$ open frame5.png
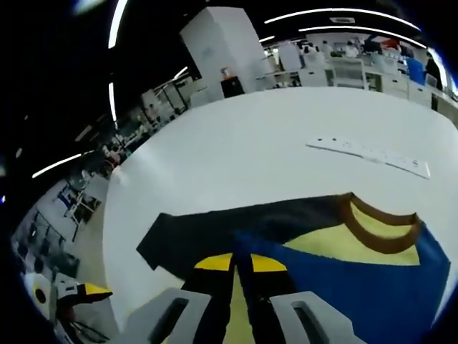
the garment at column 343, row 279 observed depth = 10 centimeters
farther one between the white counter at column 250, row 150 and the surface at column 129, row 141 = The surface at column 129, row 141
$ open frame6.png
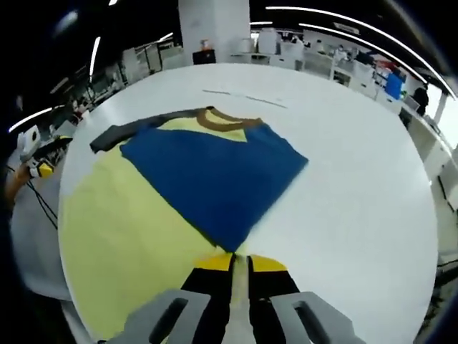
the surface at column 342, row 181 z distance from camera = 17 centimeters
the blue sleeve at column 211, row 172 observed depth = 18 centimeters
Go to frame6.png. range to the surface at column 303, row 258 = 12 centimeters
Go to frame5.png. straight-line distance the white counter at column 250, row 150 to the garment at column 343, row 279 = 33 centimeters
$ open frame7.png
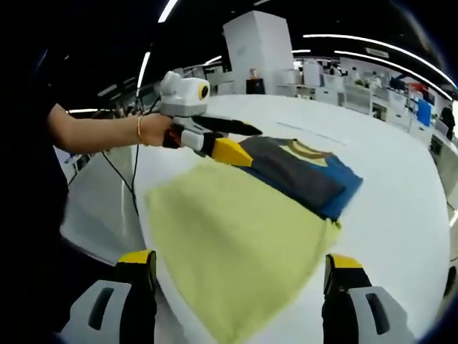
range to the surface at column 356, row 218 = 20 centimeters
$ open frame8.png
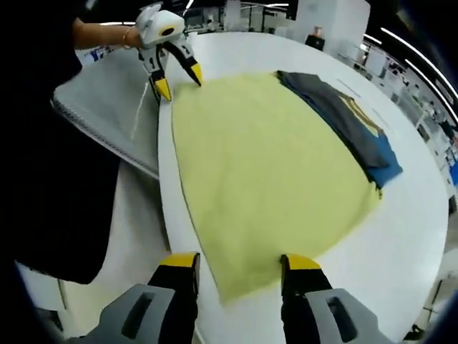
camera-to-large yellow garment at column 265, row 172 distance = 16 centimeters
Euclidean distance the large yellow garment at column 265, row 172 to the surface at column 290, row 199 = 4 centimeters
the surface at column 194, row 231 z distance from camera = 13 centimeters
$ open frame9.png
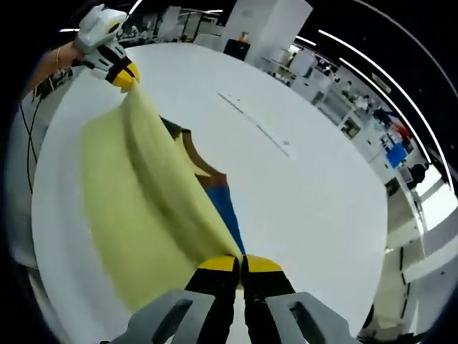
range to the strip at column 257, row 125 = 36 centimeters
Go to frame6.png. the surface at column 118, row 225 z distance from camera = 15 centimeters
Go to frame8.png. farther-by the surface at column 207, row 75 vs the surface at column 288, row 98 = 5 centimeters
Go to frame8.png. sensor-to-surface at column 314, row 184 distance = 15 centimeters
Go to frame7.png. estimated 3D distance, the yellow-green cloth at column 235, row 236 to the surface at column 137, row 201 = 29 centimeters
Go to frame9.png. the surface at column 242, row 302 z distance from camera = 14 centimeters
